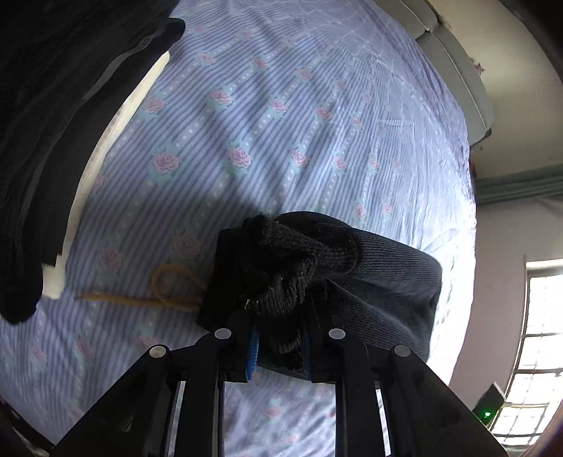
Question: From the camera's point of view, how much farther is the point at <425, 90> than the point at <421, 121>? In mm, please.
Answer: 164 millimetres

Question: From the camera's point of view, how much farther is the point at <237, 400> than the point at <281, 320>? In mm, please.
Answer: 64 millimetres

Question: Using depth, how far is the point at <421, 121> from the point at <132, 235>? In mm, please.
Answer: 664 millimetres

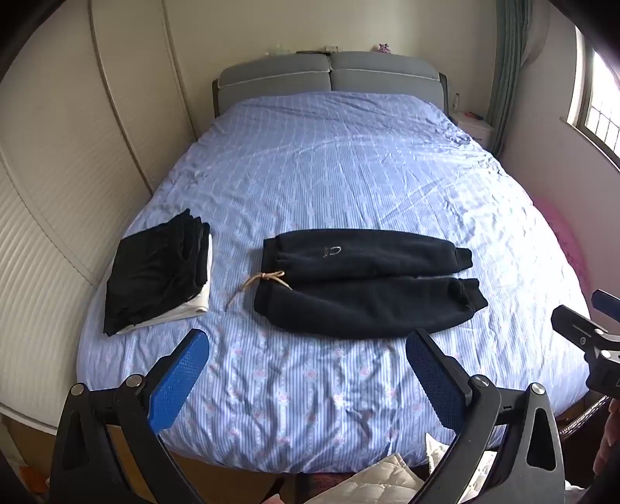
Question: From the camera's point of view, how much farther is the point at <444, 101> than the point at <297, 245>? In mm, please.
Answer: 800 millimetres

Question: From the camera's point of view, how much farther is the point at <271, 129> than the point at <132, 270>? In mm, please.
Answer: 629 millimetres

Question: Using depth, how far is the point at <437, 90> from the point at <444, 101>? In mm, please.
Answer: 111 millimetres

